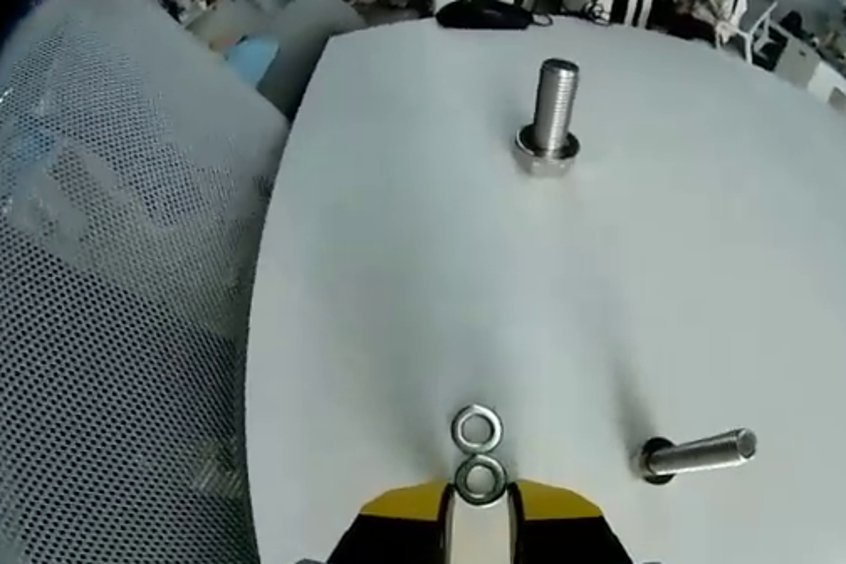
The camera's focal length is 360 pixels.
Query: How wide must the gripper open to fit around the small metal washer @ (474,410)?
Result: roughly 0.7 inches
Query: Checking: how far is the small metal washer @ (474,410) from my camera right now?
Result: roughly 5.3 inches
